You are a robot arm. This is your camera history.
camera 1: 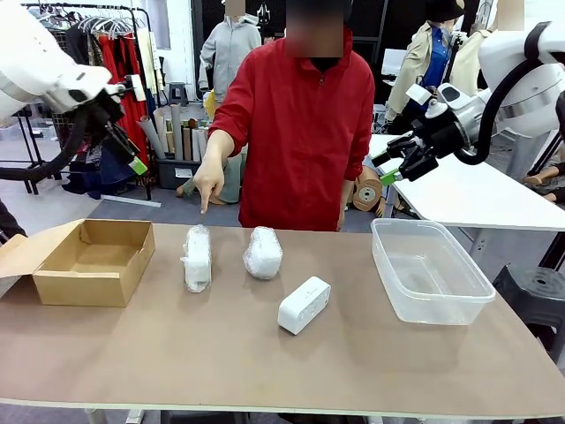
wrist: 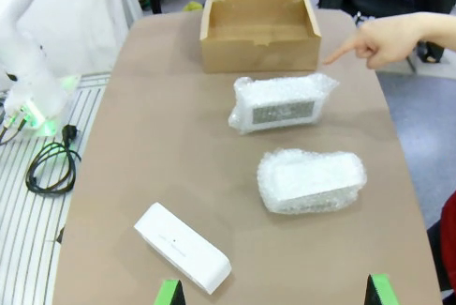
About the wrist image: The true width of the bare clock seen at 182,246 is 4.9 cm.
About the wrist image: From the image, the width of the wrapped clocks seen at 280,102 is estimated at 9.2 cm.
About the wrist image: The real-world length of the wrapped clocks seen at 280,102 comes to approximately 15.9 cm.
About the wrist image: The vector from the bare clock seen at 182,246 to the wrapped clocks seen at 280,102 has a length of 28.6 cm.
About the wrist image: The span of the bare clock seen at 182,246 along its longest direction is 13.8 cm.
